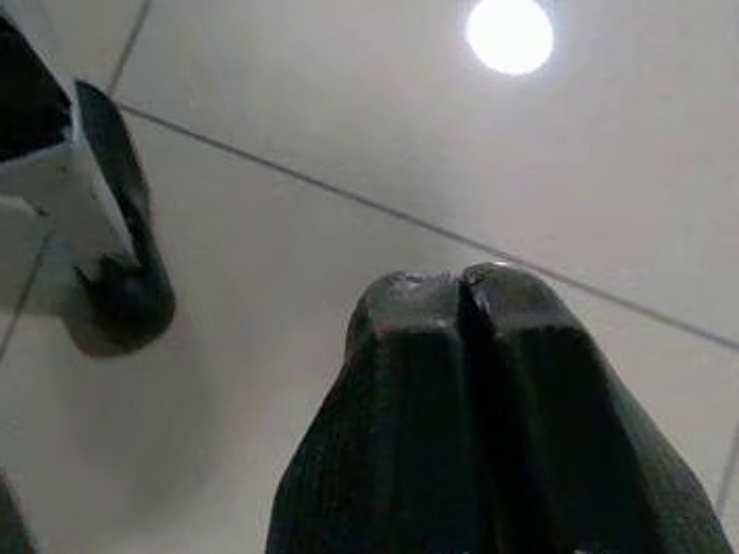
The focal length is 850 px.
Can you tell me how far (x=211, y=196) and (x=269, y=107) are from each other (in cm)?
8.1

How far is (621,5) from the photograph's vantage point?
694mm

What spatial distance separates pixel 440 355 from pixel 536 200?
0.622 meters

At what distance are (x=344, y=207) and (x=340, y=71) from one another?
106 millimetres

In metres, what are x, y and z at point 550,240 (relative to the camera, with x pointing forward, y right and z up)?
(0.679, 0.145, 0.029)

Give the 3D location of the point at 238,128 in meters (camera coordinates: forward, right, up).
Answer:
(0.634, -0.099, 0.112)

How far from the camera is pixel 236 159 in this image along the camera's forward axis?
0.634m

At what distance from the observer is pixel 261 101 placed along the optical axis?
2.094 feet

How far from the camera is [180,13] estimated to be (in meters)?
0.627

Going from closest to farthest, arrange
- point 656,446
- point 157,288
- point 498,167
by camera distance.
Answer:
1. point 656,446
2. point 157,288
3. point 498,167

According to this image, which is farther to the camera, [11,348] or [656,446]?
[11,348]

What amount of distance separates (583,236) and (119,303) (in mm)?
363

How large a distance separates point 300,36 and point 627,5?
10.94 inches

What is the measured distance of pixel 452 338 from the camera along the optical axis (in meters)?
0.074

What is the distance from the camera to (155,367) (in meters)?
0.623

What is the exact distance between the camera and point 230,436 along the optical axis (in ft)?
2.071

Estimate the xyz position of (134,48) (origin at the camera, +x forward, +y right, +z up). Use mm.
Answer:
(620, -174, 169)

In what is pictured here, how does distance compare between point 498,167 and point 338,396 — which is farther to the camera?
point 498,167

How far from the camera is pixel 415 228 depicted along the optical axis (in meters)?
0.657

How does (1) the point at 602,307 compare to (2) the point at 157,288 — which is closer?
(2) the point at 157,288

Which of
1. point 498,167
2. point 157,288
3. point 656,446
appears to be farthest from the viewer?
point 498,167

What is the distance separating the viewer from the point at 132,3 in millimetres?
620

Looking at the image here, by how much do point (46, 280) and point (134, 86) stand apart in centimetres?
15.3
